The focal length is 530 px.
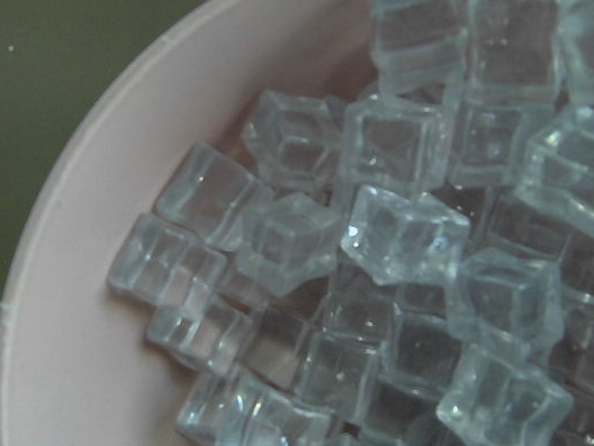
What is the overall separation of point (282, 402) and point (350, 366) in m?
0.02

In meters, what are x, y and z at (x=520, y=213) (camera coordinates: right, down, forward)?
(0.059, -0.002, 0.141)

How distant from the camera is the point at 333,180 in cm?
14.8

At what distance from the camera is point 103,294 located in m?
0.14

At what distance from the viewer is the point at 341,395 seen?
0.15m

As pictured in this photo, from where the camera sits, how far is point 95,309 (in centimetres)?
13.6

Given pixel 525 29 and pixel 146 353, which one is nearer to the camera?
pixel 525 29

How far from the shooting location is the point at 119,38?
221mm

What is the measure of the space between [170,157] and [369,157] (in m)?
0.05

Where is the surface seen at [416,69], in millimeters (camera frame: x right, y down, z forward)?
(31, -40, 137)

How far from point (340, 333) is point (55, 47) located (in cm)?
17.1

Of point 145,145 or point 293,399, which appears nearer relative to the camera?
point 145,145

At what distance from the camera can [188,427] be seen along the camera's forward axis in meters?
0.16

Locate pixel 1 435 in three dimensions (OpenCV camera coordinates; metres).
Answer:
(-0.061, 0.044, 0.107)

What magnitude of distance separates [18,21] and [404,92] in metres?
0.18

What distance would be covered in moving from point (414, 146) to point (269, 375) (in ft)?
0.26

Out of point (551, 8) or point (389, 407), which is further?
point (389, 407)

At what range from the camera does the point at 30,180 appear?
215mm

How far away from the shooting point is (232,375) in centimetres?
15.8

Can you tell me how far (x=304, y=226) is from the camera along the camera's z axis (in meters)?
0.14

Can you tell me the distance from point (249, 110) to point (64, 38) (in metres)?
0.12
